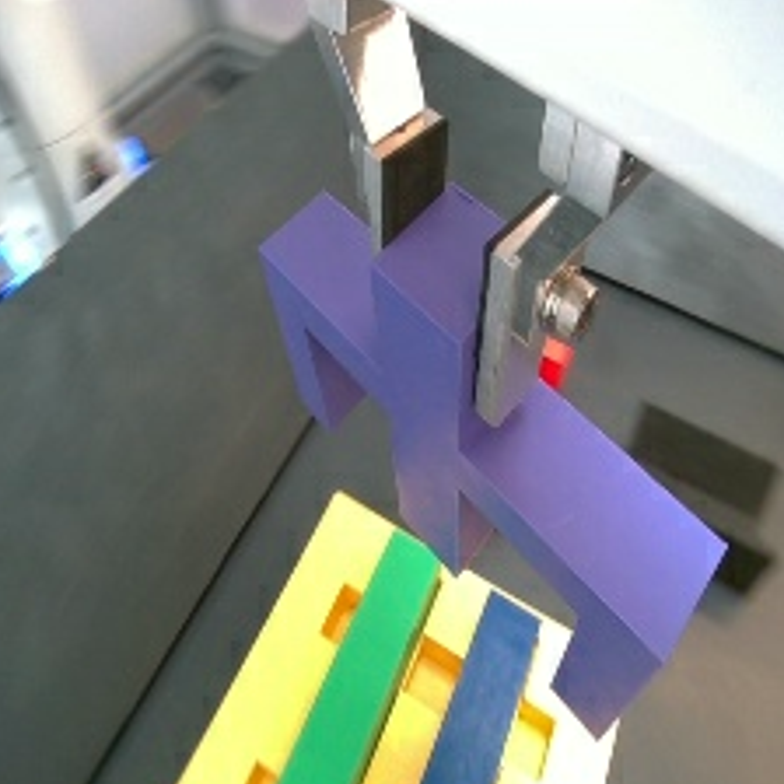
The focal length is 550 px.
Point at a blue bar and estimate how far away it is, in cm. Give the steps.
Position in the image: (488, 733)
Opposite edges: (440, 741), (500, 761)
Size in pixels = sqrt((500 - 440)^2 + (761 - 741)^2) = 63 px
Actual size ≈ 3.5 cm
Depth = focal length * actual size / size in pixels = 550 * 3.5 / 63 = 30.6 cm
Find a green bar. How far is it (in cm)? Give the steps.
Position in the image: (344, 715)
Opposite edges: (314, 710), (375, 736)
Size in pixels = sqrt((375 - 314)^2 + (736 - 710)^2) = 66 px
Actual size ≈ 3.8 cm
Depth = focal length * actual size / size in pixels = 550 * 3.8 / 66 = 31.7 cm
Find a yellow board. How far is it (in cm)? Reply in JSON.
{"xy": [239, 768], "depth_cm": 33.1}
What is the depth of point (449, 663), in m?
0.377
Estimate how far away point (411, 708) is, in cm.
34.9
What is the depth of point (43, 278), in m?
0.376
